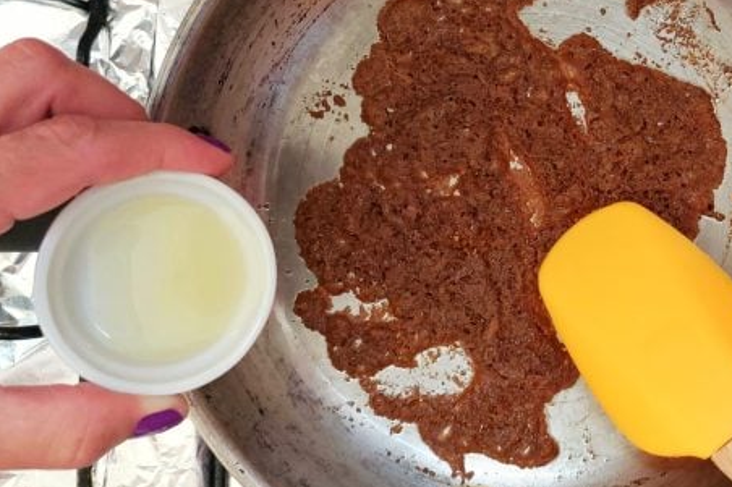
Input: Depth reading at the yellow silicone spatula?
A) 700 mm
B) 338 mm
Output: B
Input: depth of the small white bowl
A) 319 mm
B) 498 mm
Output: A
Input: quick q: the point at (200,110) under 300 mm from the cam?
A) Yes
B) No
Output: B
